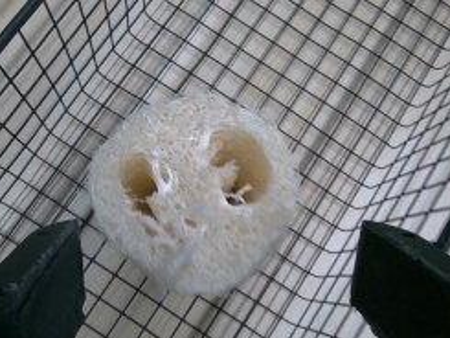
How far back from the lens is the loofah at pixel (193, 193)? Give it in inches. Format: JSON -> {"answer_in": 4.5}
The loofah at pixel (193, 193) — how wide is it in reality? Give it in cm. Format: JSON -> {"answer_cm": 5.9}
